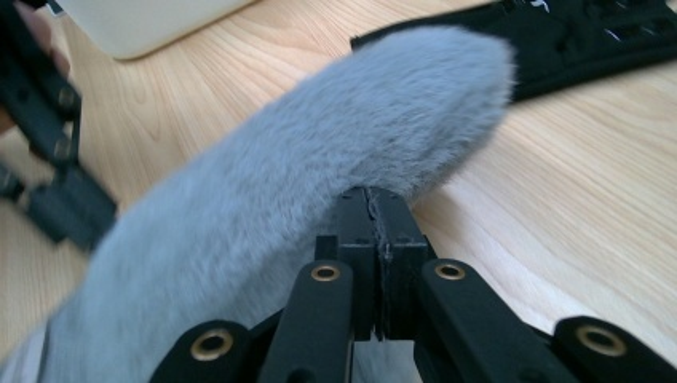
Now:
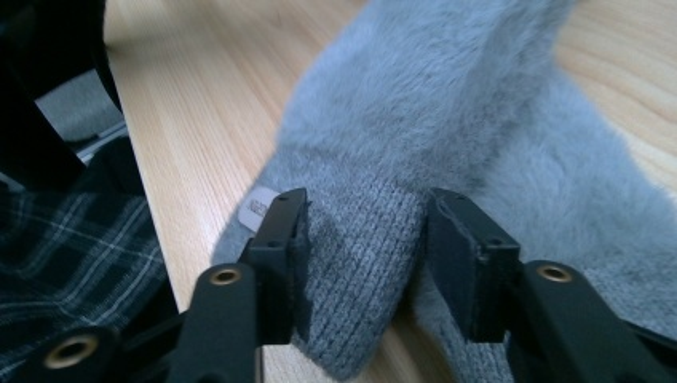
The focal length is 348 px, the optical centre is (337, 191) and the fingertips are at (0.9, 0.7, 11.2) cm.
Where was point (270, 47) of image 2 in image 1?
[142, 165]
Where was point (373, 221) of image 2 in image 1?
out of view
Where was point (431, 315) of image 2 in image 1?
out of view
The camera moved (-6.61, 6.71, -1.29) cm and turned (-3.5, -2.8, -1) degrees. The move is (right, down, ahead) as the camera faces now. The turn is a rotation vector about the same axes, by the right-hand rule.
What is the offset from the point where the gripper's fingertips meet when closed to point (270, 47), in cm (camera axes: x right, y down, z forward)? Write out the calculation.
Match in image 1: (142, 165)
Lens distortion: small
Without the rotation = (142, 165) rotated by (3.5, 2.8, 1) degrees = (163, 141)
Parallax in x = 163 - 270 = -107 px
Pixels from centre = 163 - 337 = -174 px
Depth = (focal length * move right - pixels from centre * move ahead) / parallax = (348 * (-6.61) - (-174) * (-1.29)) / (-107) = (-2300.28 - 224.46) / (-107) = -2524.74 / (-107) = 23.6 cm
Right of the camera = (x - centre x) * depth / focal length = (270 - 337) * 23.6 / 348 = -4.5 cm
Down from the camera = (y - centre y) * depth / focal length = (47 - 191) * 23.6 / 348 = -9.8 cm
From the fingertips = (right, down, depth) - fingertips = (-4.5, -9.8, 23.6) - (0.9, 0.7, 11.2) = (-5.4, -10.5, 12.4) cm
Between the fingers? no
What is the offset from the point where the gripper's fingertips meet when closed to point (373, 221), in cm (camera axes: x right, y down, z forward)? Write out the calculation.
Match in image 1: out of view, so can't triangulate
Estimated depth ≈ 10.2 cm
Right of the camera = (x - centre x) * depth / focal length = (373 - 337) * 10.2 / 348 = 1.1 cm
Down from the camera = (y - centre y) * depth / focal length = (221 - 191) * 10.2 / 348 = 0.9 cm
From the fingertips = (right, down, depth) - fingertips = (1.1, 0.9, 10.2) - (0.9, 0.7, 11.2) = (0.2, 0.2, -1.0) cm
Between the fingers? yes
